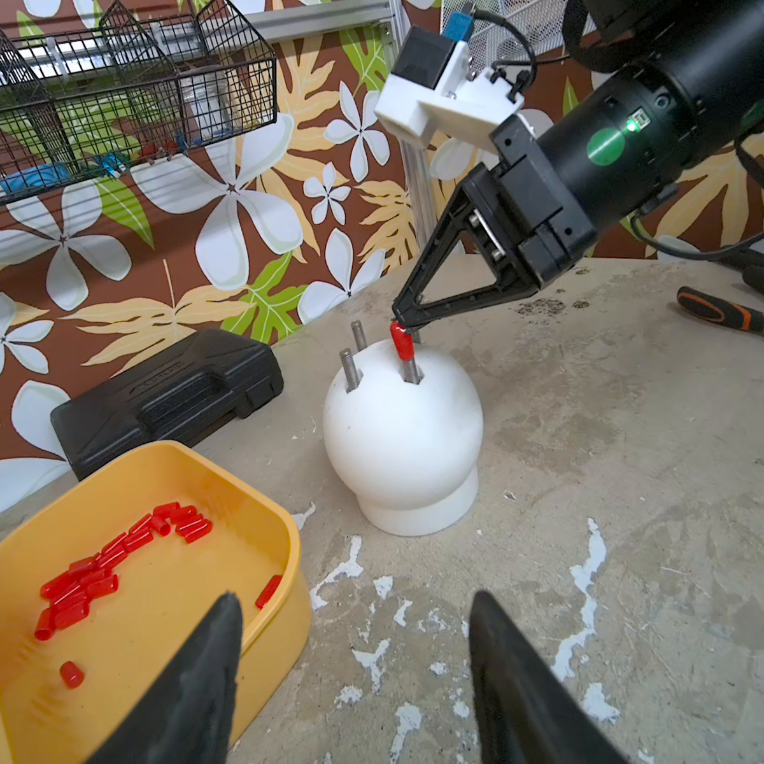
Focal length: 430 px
Camera distance of the protruding screw, in centimeters?
Answer:
28 centimeters
Camera distance of the white dome, in centimeters?
Answer:
27 centimeters
For my lab report, what is the width of the white dome, in centimeters?
Answer:
11 centimeters
